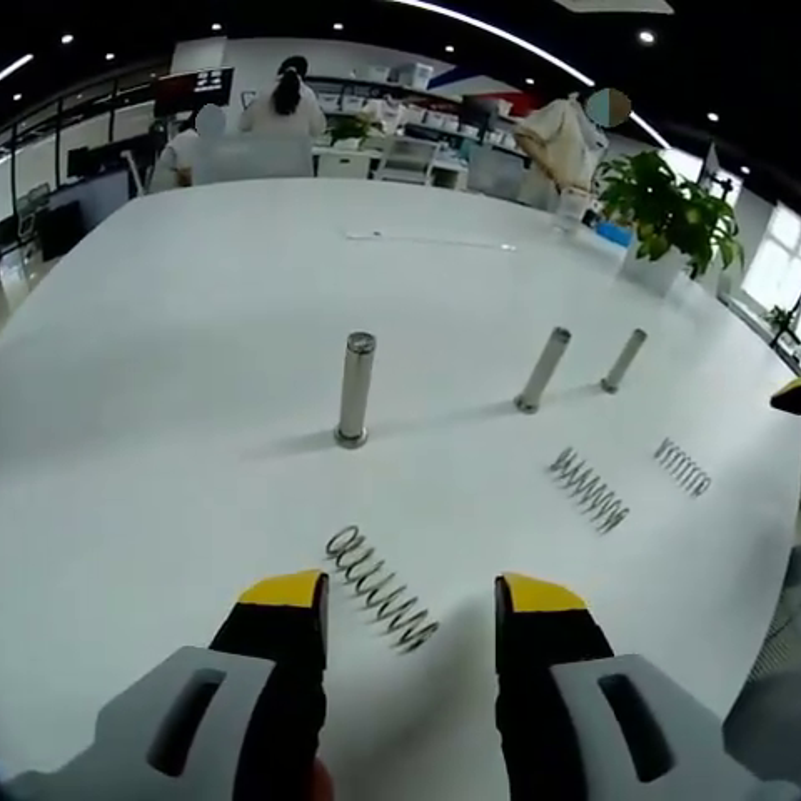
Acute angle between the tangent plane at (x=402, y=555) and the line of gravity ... 90°
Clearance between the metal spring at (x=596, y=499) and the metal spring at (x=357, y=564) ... 10.5 cm
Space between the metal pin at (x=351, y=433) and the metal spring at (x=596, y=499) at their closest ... 10.4 cm
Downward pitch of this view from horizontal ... 42°
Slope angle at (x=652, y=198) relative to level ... 82°
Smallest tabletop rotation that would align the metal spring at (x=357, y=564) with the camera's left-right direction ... 51°
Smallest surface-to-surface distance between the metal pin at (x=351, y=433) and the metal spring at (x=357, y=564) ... 4.4 cm
